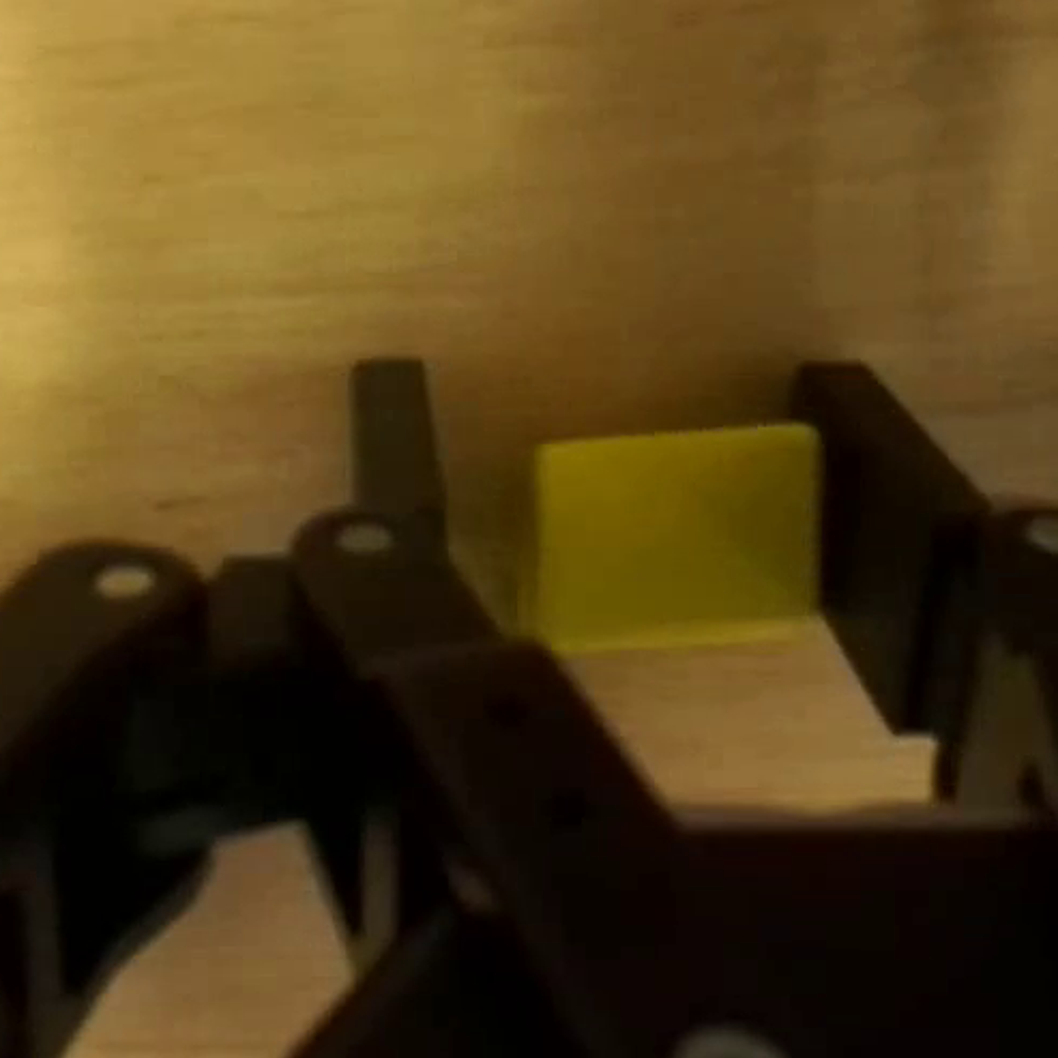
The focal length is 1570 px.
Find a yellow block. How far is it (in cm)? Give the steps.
Location: (683, 509)
Opposite edges: (537, 548), (818, 529)
Size in the image = sqrt((818 - 537)**2 + (548 - 529)**2) = 282 px
Physical size ~ 2.7 cm
Depth = focal length * physical size / size in the image = 1570 * 2.7 / 282 = 15.0 cm
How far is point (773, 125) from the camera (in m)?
0.160
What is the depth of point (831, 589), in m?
0.155
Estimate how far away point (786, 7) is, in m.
0.156
